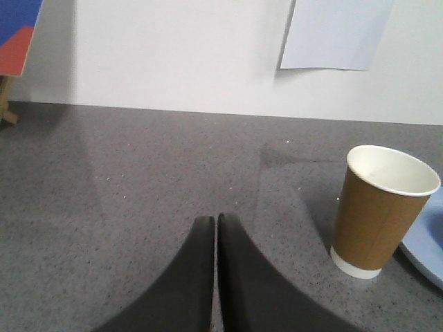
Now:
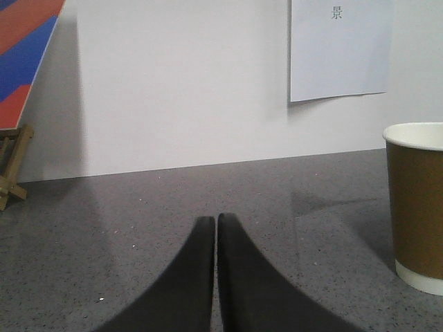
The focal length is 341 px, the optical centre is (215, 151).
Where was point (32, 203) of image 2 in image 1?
[24, 130]
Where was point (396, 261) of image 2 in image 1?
[332, 247]
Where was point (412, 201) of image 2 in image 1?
[354, 213]
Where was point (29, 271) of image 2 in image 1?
[34, 210]
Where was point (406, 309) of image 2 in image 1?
[329, 285]
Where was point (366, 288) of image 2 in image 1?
[305, 263]
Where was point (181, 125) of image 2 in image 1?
[171, 71]
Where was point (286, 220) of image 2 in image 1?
[255, 190]
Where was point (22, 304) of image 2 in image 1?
[34, 243]
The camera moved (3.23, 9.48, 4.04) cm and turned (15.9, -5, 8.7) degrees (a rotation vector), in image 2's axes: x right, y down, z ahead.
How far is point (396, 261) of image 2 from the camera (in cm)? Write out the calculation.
Same point in image 1: (332, 247)
Lens distortion: small
With the camera's turn undone = (332, 247) rotated by (-15.9, 5, -8.7) degrees = (407, 341)
Parallax in y = 341 − 261 = 80 px
Pixels from centre = 341 − 151 = 190 px
Depth = (focal length × move down − pixels from centre × move ahead) ÷ parallax = (341 × 9.48 − 190 × 4.04) ÷ 80 = (3232.68 − 767.6) ÷ 80 = 2465.08 ÷ 80 = 30.8 cm
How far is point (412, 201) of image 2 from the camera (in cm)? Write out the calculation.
Same point in image 1: (354, 213)
Lens distortion: small
With the camera's turn undone = (354, 213) rotated by (-15.9, 5, -8.7) degrees = (421, 295)
Parallax in y = 295 − 201 = 94 px
Pixels from centre = 295 − 151 = 144 px
Depth = (focal length × move down − pixels from centre × move ahead) ÷ parallax = (341 × 9.48 − 144 × 4.04) ÷ 94 = (3232.68 − 581.76) ÷ 94 = 2650.92 ÷ 94 = 28.2 cm
